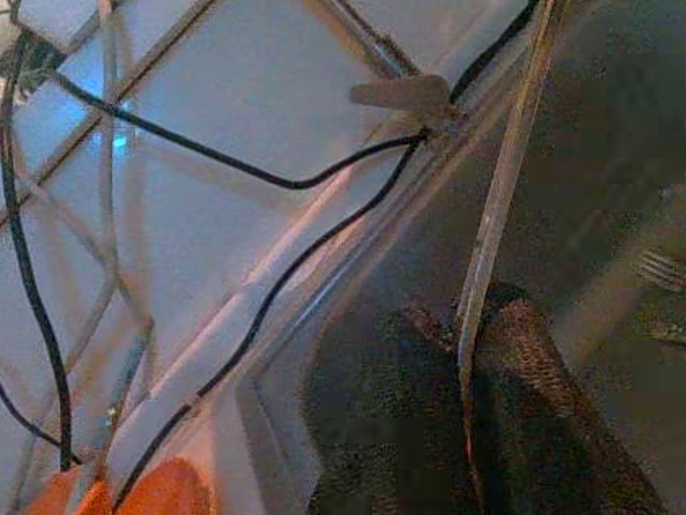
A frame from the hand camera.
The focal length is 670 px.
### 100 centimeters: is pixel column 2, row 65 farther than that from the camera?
No.

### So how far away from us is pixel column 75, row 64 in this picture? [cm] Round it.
Pixel column 75, row 64 sits about 48 centimeters away.

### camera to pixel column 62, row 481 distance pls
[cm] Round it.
About 41 centimeters.

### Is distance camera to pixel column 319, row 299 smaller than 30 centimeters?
No.

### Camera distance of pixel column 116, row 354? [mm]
It's about 542 millimeters away.

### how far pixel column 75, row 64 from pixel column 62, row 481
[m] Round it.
Just about 0.28 meters.

